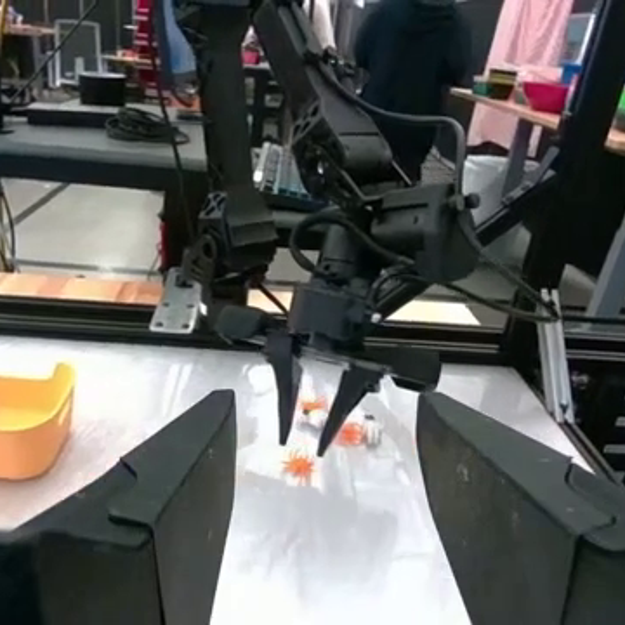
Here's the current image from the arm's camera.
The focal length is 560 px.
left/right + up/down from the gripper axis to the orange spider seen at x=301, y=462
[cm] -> Right by 0.9 cm, down by 23.3 cm.
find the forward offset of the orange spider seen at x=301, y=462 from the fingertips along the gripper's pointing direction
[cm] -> Approx. 32.5 cm.
